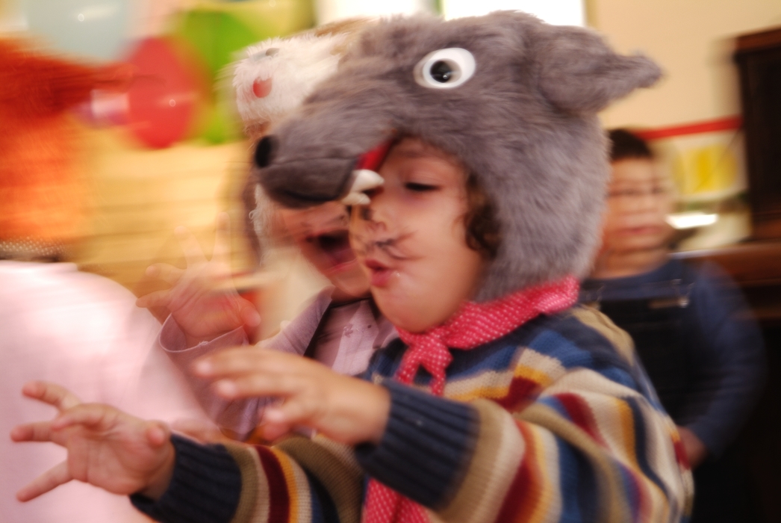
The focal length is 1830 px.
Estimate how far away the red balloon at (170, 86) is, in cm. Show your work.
Edge pixels: (164, 37), (164, 147)
Real size ≈ 9.6 cm
Apparent size = 147 − 37 = 110 px
Depth = focal length × real size / apparent size = 1830 × 9.6 / 110 = 159.7 cm
